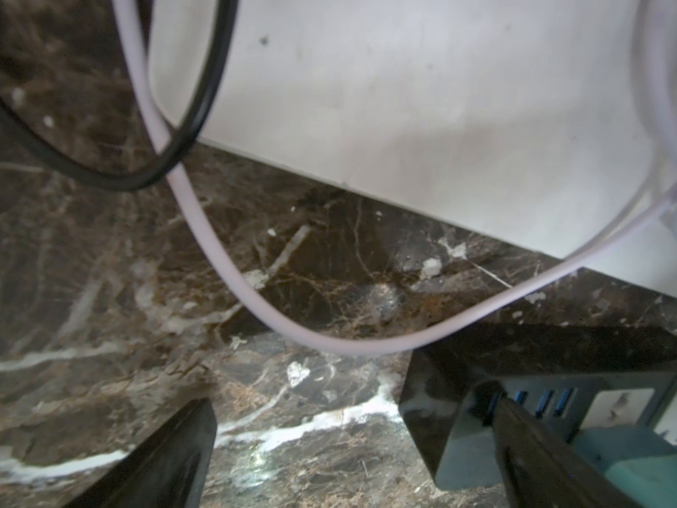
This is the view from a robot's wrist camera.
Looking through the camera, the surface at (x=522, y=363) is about 9.9 cm away.
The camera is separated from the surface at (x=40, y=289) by 8.2 cm.
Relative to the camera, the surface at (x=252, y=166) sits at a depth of 8.3 cm.
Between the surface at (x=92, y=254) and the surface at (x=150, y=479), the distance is 5.7 cm.
